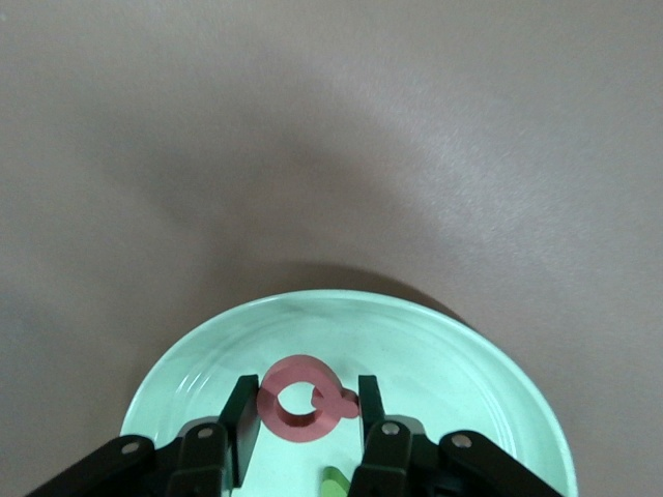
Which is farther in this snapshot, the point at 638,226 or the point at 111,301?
the point at 111,301

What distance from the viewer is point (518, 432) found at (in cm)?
17.3

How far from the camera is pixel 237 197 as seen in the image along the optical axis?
6.87 inches

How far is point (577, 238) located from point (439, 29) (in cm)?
10.1

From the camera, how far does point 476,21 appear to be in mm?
153

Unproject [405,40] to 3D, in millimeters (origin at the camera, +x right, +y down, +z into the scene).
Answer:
(28, -82, 156)

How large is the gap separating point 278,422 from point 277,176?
0.323 ft

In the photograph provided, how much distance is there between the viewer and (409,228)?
0.170 metres

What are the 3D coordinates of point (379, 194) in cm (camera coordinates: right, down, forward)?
(1.9, -2.4, 16.9)

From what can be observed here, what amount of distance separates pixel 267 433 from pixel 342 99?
155 mm

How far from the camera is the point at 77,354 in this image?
196 millimetres

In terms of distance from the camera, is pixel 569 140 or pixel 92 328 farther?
pixel 92 328

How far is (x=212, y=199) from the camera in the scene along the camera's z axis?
0.176 meters

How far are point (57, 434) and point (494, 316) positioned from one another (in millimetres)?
226

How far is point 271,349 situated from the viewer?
0.591 ft

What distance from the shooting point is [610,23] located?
0.149 metres

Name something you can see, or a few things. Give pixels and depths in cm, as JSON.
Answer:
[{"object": "plate", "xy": [466, 373], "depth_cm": 17.4}, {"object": "green letter", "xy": [334, 480], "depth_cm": 18.7}]
